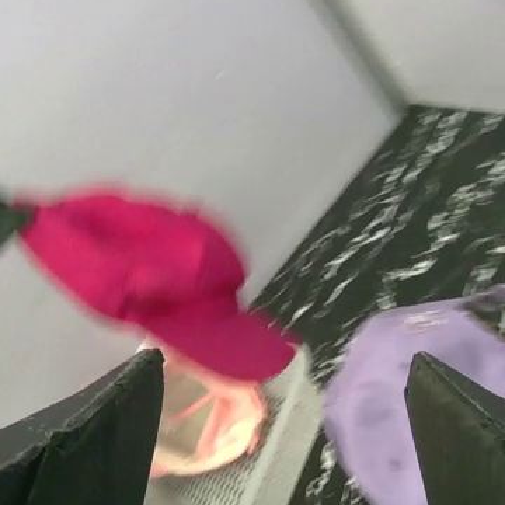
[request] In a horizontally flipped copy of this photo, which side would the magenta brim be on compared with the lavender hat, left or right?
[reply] right
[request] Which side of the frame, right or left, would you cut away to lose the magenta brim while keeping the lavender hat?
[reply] left
